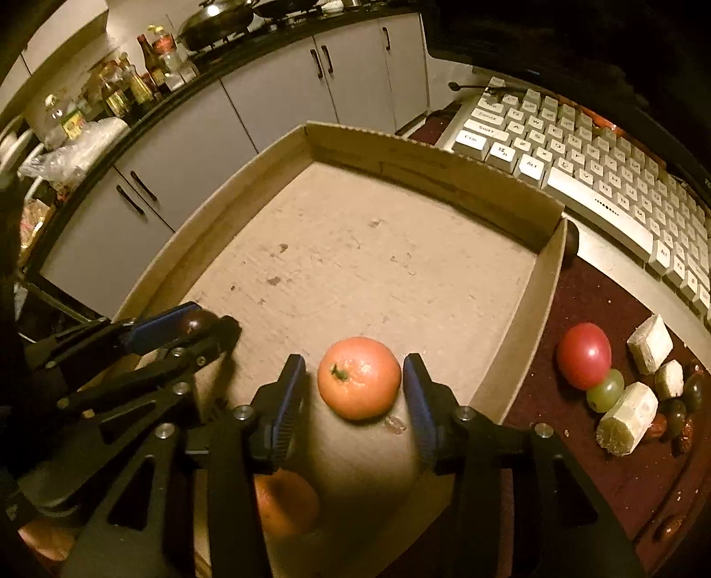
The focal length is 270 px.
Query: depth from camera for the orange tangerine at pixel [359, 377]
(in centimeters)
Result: 10.0
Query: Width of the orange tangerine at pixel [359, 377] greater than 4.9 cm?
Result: no
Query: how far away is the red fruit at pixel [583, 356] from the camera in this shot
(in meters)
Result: 0.090
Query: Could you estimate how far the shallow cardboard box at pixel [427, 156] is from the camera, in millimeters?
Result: 150
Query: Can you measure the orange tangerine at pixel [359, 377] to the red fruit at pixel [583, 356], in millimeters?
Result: 104
